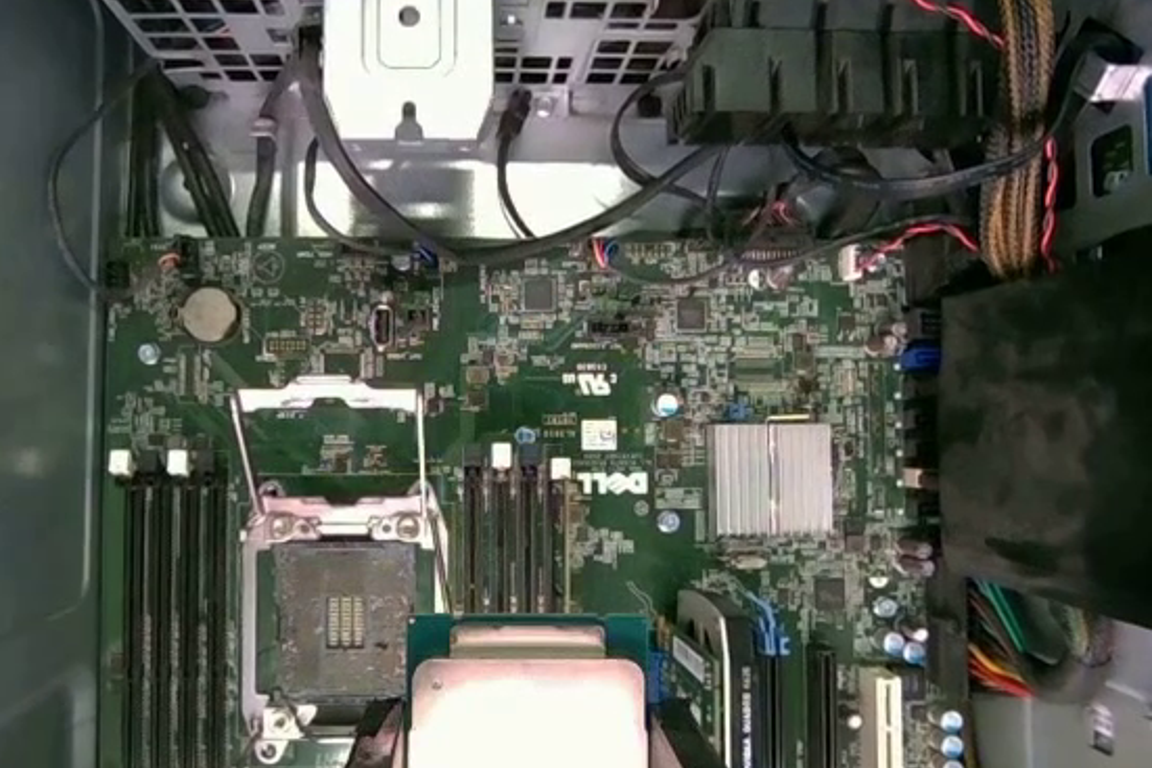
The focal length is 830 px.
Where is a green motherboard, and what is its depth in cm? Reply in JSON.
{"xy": [611, 415], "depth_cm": 31.5}
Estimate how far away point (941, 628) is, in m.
0.30
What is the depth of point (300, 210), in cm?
33.0
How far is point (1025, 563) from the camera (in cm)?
24.8
